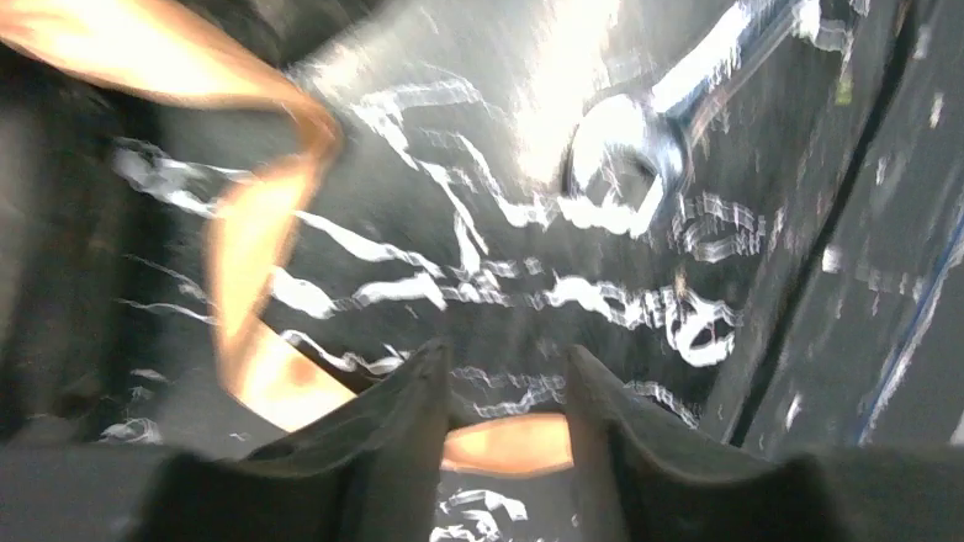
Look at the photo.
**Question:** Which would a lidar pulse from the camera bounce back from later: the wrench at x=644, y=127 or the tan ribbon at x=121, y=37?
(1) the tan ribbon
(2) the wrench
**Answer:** 2

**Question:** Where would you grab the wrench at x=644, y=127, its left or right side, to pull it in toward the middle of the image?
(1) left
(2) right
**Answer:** 1

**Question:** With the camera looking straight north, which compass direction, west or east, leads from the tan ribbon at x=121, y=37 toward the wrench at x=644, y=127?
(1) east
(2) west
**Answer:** 1

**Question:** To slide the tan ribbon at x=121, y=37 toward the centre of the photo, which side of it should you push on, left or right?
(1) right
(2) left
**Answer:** 2

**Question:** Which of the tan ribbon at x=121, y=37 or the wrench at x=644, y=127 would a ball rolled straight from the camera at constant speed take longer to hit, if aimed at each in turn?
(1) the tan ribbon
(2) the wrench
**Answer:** 2

